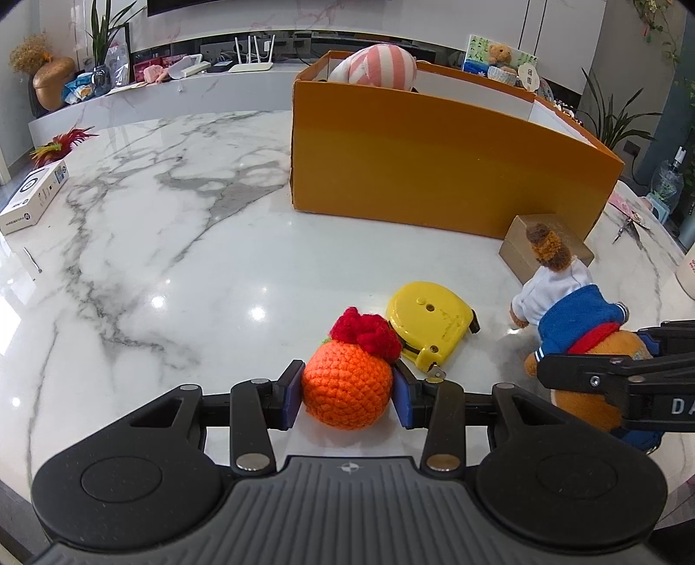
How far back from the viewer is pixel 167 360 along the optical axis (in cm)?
16.0

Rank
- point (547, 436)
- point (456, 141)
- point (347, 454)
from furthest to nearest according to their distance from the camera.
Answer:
point (456, 141), point (347, 454), point (547, 436)

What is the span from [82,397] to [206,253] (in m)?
0.133

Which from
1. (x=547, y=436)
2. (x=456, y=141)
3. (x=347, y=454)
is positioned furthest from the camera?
(x=456, y=141)

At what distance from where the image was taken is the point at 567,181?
0.683ft

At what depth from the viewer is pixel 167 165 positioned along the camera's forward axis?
30.6 centimetres

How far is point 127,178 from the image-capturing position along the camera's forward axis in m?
0.289

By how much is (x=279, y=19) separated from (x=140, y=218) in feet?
4.655

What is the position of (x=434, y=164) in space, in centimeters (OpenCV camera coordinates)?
(6.0, -9.2, 21.6)

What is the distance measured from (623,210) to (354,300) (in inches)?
18.86

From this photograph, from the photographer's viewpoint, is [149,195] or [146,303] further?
[149,195]

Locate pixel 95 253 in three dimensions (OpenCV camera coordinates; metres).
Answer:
(-0.213, -0.034, 0.209)

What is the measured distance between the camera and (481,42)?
1.058 metres

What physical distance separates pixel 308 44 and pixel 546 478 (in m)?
1.619

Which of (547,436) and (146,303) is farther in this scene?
(146,303)

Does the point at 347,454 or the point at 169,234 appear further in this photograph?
the point at 169,234

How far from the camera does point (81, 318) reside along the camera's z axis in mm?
167

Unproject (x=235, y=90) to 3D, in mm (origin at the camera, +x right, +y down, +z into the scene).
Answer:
(-484, -855, 1115)

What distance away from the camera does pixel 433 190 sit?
9.15 inches

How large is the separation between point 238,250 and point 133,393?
12.3 cm

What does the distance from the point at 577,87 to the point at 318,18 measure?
1343 millimetres

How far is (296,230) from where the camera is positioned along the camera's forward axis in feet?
0.799

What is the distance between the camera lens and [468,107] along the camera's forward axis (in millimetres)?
179
